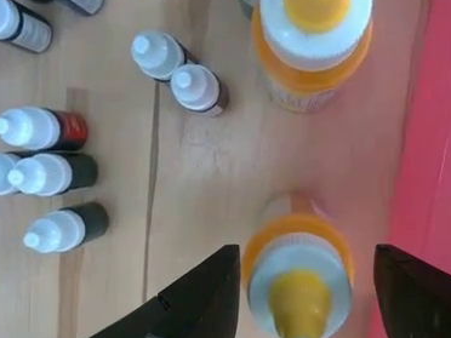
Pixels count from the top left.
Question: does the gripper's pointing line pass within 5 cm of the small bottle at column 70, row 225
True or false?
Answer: false

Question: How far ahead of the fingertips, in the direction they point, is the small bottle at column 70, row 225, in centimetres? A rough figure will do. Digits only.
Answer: 5

